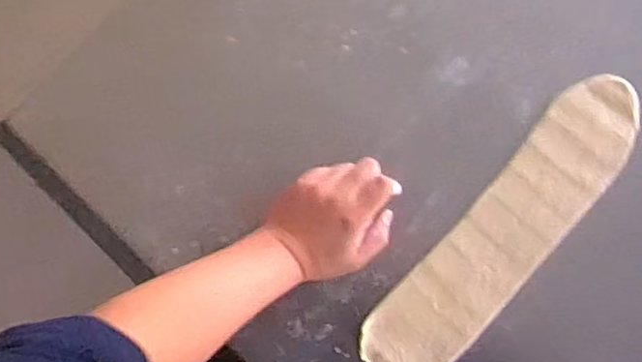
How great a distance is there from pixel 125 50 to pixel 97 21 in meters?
0.039

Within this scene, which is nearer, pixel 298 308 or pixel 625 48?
pixel 298 308

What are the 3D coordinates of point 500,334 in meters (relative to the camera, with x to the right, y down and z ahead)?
(0.198, 0.169, 0.630)

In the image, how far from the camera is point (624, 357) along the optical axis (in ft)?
2.054

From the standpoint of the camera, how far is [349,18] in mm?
621

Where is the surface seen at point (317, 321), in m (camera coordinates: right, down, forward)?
(-0.003, 0.155, 0.643)

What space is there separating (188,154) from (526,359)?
43.3 cm

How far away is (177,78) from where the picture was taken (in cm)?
64.2

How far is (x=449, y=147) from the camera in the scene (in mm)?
628

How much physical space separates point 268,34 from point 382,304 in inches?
12.43

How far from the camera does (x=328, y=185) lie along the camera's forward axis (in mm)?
586

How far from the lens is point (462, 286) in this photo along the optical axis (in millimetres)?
628

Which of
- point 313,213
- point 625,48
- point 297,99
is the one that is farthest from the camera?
point 625,48

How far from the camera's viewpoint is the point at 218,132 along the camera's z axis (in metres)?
0.649

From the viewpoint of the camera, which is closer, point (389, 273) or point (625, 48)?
point (389, 273)

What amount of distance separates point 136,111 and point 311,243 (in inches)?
9.31

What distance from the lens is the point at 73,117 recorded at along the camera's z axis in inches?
25.19

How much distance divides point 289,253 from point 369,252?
83mm

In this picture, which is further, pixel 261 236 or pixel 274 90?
pixel 274 90

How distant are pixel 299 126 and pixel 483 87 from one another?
0.665 feet

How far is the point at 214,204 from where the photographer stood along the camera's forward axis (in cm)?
65.1

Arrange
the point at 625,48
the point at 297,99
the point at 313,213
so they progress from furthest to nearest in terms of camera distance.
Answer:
the point at 625,48
the point at 297,99
the point at 313,213

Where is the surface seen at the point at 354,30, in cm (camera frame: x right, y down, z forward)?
(3.6, -15.8, 62.1)
